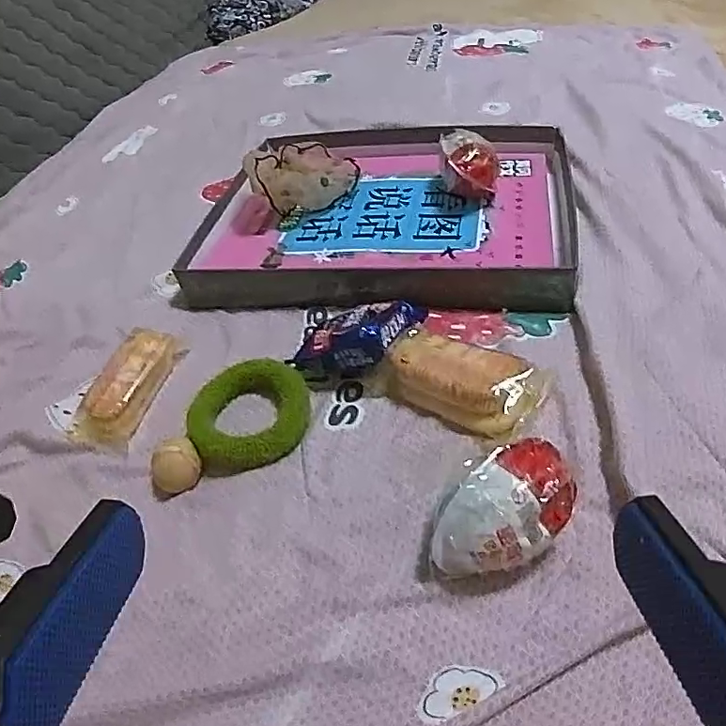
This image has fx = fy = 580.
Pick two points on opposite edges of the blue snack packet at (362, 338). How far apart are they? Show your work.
True size ≈ 8.8 cm
Edge pixels: (298, 369), (423, 309)
Apparent size = √((423 - 298)² + (369 - 309)²) = 139 px
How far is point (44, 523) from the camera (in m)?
0.289
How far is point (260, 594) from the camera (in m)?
0.247
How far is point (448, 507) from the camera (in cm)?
22.8
